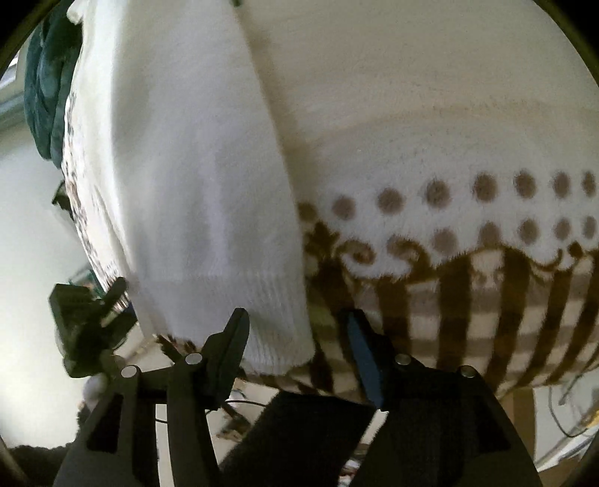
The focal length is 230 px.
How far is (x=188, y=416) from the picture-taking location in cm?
4.7

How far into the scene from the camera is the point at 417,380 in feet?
0.199

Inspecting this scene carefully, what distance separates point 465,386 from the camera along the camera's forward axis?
0.051 metres

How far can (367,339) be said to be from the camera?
8.0 centimetres
